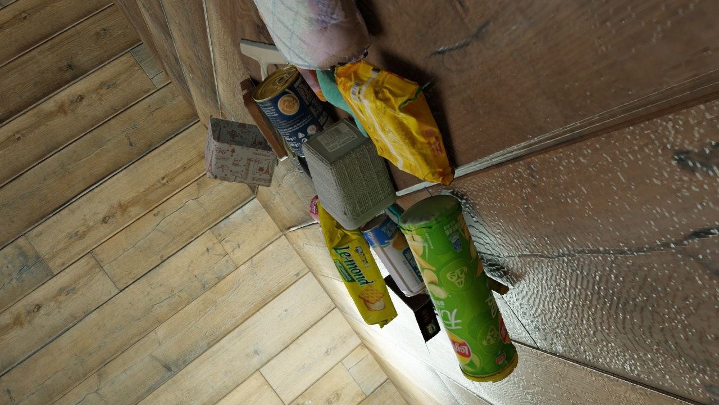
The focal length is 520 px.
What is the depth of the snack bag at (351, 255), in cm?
93.6
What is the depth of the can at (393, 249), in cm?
83.6
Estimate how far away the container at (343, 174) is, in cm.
70.4
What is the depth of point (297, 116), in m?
0.699
